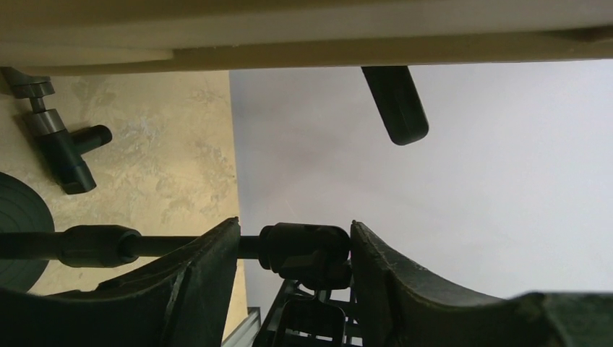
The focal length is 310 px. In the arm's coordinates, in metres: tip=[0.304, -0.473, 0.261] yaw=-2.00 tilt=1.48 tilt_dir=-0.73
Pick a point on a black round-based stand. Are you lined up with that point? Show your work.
Black round-based stand: at (26, 217)
Going straight down, the gripper lands at: (263, 229)
Error right in the picture ≈ 0.025 m, ignoring height (the point only appears left of the landing spot because of the viewpoint)
Error up in the picture ≈ 0.030 m
Picture right, in the arm's axes = (cos(yaw), sin(yaw)) = (cos(-2.00), sin(-2.00)) = (-0.416, -0.909)
Picture up, in the arm's axes = (-sin(yaw), cos(yaw)) = (0.909, -0.416)
Move = error right · picture right + error up · picture up = 0.025 · (-0.416, -0.909) + 0.030 · (0.909, -0.416) = (0.017, -0.035) m
New position = tip + move = (0.304, -0.473) + (0.017, -0.035) = (0.321, -0.508) m
Distance to move = √(0.017² + (-0.035)²) = 0.039 m
Lined up (within 0.02 m)? 0.039 ≥ 0.02, so no
